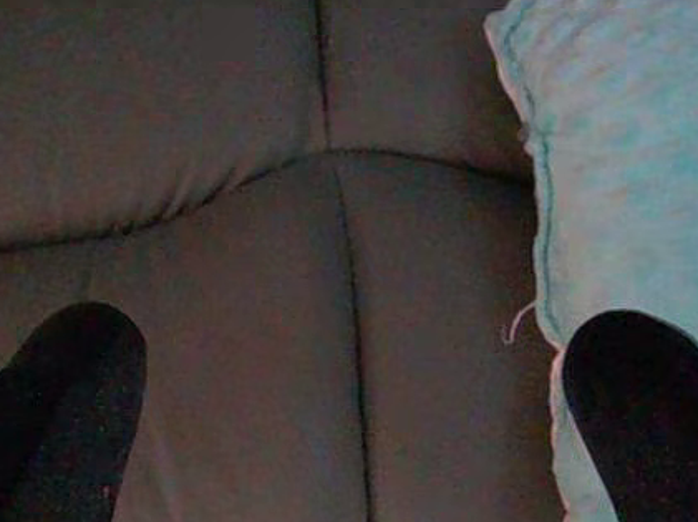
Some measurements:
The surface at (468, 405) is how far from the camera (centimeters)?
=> 32.4 cm.
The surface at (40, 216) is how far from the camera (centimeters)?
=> 36.2 cm.
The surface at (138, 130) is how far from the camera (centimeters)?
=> 37.2 cm.
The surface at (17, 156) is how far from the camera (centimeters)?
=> 36.8 cm.
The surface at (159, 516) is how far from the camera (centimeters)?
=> 30.2 cm.
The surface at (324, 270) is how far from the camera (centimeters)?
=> 34.2 cm.
